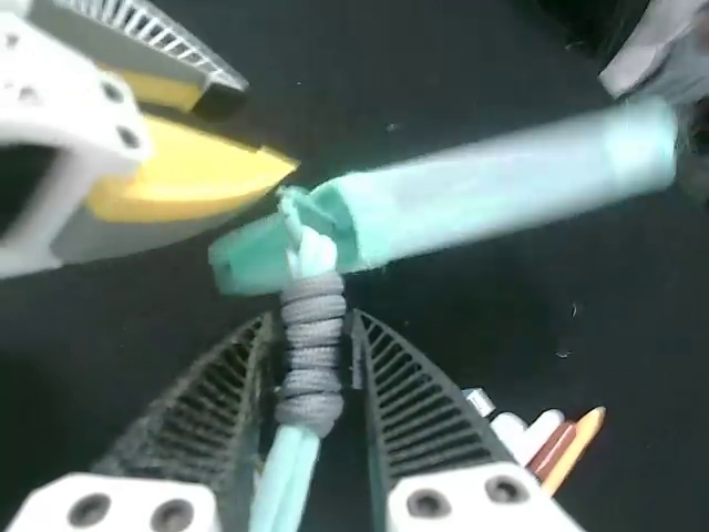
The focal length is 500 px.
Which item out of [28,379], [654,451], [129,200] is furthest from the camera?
[654,451]

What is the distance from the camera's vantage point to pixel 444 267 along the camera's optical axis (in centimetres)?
33.7

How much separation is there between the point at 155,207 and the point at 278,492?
0.216 feet

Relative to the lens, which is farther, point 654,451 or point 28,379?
point 654,451

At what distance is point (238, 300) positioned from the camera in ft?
0.95

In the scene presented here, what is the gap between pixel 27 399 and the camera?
24.7 cm

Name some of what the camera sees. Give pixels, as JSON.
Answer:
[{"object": "grey braided zip cord", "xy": [310, 372]}]

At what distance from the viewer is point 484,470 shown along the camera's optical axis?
0.258 feet

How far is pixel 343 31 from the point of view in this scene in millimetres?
379

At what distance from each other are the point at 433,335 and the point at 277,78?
204 millimetres

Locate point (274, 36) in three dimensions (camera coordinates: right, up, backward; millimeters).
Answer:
(-52, 158, -358)

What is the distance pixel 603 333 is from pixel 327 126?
241 millimetres

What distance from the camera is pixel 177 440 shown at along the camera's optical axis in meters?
0.09

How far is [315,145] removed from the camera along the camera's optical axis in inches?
13.40

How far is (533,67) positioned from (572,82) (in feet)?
0.13

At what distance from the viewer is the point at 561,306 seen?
354mm

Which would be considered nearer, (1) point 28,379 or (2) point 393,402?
(2) point 393,402

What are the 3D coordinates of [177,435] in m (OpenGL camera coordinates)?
(-0.029, -0.030, -0.087)
